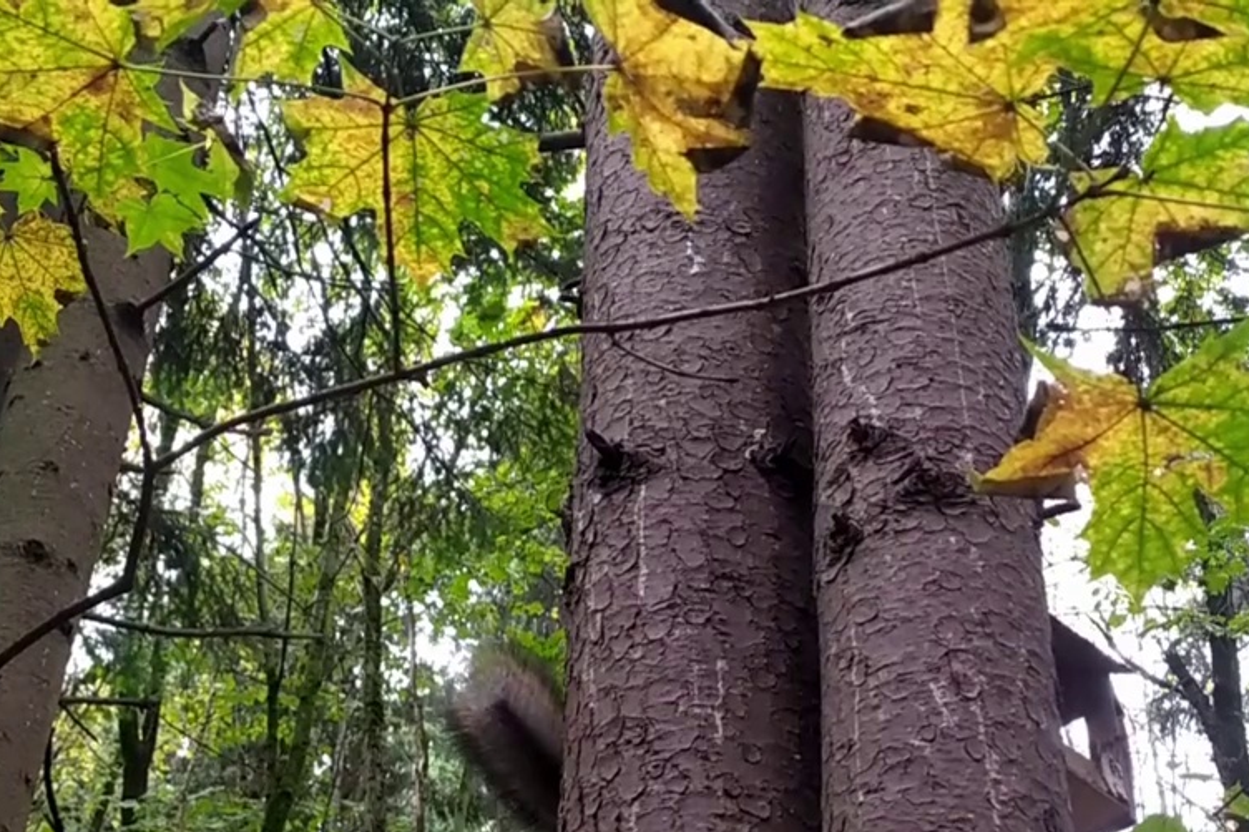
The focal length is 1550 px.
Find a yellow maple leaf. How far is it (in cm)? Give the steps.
Pixel: (414, 168)
Endpoints: (284, 118), (537, 206)
Size in the image = √((537 - 284)² + (206 - 118)²) = 268 px
True size ≈ 11.9 cm
Depth = focal length · true size / size in the image = 1550 · 11.9 / 268 = 68.8 cm
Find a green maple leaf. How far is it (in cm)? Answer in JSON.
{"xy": [1185, 454], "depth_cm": 58.7}
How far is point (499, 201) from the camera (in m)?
0.696
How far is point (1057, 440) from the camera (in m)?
0.569
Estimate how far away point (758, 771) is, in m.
0.654
